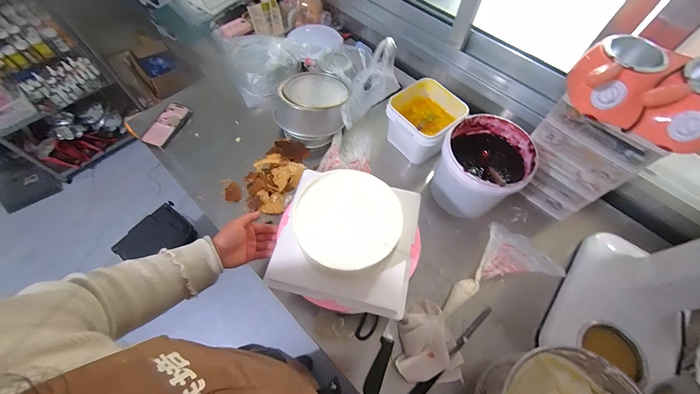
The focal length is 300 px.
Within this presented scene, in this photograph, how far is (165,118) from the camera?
35.31 inches

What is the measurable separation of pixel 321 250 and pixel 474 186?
0.349m

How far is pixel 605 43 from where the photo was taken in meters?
0.535

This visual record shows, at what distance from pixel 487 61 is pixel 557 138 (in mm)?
347

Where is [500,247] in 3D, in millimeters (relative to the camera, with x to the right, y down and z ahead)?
(358, 121, 707)

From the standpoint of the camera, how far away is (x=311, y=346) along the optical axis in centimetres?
127.1

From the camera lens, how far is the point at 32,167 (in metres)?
1.573

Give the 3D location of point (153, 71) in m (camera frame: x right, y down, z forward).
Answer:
(-0.930, -0.595, 1.404)

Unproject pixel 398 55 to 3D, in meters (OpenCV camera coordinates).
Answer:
(0.181, -0.525, 1.098)

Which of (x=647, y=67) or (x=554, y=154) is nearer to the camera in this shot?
(x=647, y=67)

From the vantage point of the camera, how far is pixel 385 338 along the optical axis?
0.626m

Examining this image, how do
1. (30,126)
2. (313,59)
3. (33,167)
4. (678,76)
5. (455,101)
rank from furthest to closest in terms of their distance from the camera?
(33,167)
(30,126)
(313,59)
(455,101)
(678,76)

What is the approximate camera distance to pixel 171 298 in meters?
0.488

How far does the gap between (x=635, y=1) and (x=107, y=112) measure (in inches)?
81.04

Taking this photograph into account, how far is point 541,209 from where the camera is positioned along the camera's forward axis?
0.801 m

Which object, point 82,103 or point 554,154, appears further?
point 82,103

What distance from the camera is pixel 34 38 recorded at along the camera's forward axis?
139.8cm

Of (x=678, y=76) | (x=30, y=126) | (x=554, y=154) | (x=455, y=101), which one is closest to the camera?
(x=678, y=76)

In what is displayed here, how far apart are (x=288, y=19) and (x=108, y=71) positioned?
100.4cm

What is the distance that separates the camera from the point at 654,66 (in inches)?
19.54

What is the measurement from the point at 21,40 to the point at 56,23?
16.8cm

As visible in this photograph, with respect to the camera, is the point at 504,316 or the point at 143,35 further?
the point at 143,35

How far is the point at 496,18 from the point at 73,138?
6.436ft
